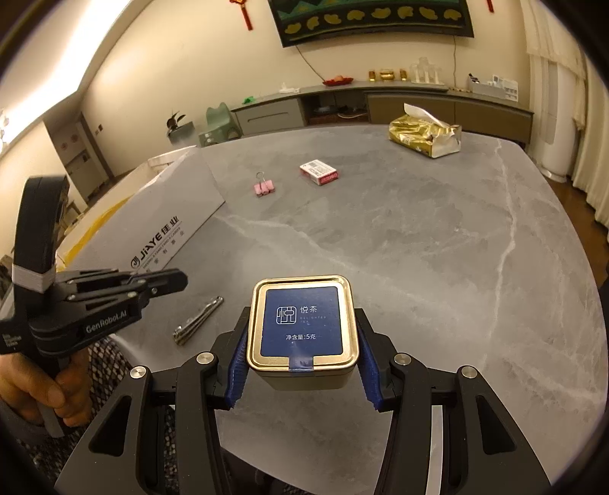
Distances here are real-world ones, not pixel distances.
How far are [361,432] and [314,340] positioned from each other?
11.1cm

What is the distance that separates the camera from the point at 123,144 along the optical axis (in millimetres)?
3010

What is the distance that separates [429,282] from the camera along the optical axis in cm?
20.3

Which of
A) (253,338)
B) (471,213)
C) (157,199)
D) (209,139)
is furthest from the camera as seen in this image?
(209,139)

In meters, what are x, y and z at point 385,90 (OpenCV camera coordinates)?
(0.532, -1.026, 1.158)

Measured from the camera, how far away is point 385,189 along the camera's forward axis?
323 mm

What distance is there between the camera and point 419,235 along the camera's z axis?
0.247 m

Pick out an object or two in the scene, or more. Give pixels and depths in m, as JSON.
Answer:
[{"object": "blue lid", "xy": [302, 324], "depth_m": 0.097}, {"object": "metal nail clipper", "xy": [198, 322], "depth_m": 0.238}]

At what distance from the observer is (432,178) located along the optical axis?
317 mm

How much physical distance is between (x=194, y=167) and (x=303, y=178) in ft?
0.617

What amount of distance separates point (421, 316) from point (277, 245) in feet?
0.612

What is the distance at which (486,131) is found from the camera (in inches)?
38.66

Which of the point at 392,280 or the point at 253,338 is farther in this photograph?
the point at 392,280

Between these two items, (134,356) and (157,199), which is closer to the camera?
(134,356)

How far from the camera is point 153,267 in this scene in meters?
0.306

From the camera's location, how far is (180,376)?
60 millimetres

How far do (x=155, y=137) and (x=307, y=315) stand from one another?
3.724m

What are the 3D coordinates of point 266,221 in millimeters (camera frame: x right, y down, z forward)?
(-50, -45, 337)
